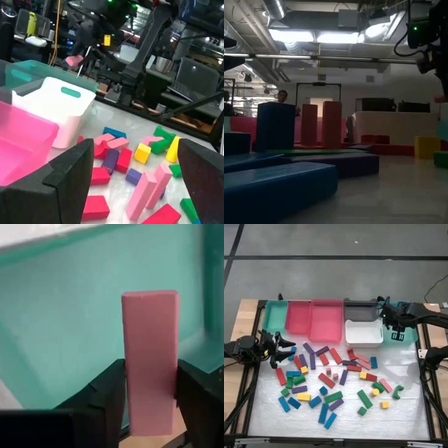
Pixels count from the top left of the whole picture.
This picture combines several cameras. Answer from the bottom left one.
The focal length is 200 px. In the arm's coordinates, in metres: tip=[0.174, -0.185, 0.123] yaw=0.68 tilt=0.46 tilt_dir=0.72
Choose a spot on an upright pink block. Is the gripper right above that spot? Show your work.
Upright pink block: at (149, 358)
Spot straight below the gripper: (146, 370)
Offset right in the picture ≈ -0.006 m
Offset up in the picture ≈ 0.012 m
Picture right, in the arm's axes = (cos(yaw), sin(yaw)) = (cos(0.68), sin(0.68)) = (0.778, 0.629)
Picture up, in the arm's axes = (-sin(yaw), cos(yaw)) = (-0.629, 0.778)
Move = offset right · picture right + offset up · picture up = -0.006 · (0.778, 0.629) + 0.012 · (-0.629, 0.778) = (-0.012, 0.006) m
Target = tip + move = (0.174, -0.185) + (-0.012, 0.006) = (0.162, -0.179) m
Distance to move = √((-0.012)² + 0.006²) = 0.013 m
Lined up (within 0.02 m)? 0.013 < 0.02, so yes
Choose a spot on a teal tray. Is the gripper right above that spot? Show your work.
Teal tray: at (53, 330)
Spot straight below the gripper: (146, 370)
Offset right in the picture ≈ -0.033 m
Offset up in the picture ≈ -0.011 m (measured in the arm's xy plane; from this camera angle, the point appears above the landing spot)
Picture right, in the arm's axes = (cos(yaw), sin(yaw)) = (cos(0.68), sin(0.68)) = (0.778, 0.629)
Picture up, in the arm's axes = (-sin(yaw), cos(yaw)) = (-0.629, 0.778)
Move = offset right · picture right + offset up · picture up = -0.033 · (0.778, 0.629) + (-0.011) · (-0.629, 0.778) = (-0.019, -0.029) m
Target = tip + move = (0.174, -0.185) + (-0.019, -0.029) = (0.155, -0.214) m
Distance to move = √((-0.019)² + (-0.029)²) = 0.035 m
Lined up (within 0.02 m)? 0.035 ≥ 0.02, so no
